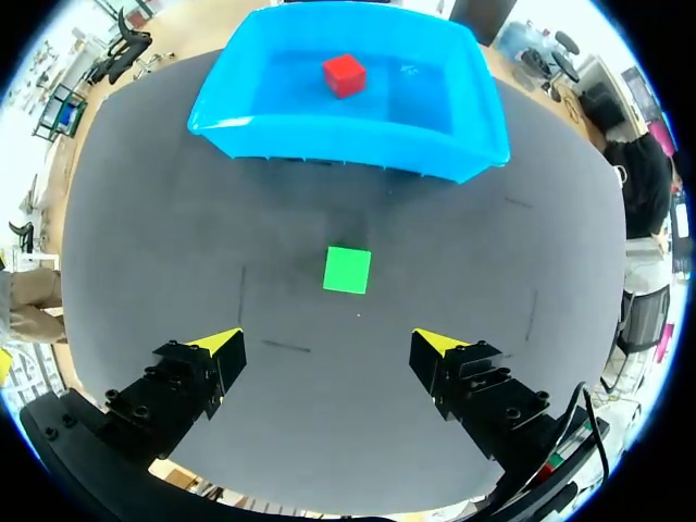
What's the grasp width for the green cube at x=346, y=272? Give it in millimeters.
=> 30 mm
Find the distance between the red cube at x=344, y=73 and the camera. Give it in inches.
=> 6.2 in
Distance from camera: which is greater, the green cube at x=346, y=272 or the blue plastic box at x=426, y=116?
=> the blue plastic box
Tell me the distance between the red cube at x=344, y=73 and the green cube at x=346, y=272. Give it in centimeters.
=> 17.1 cm
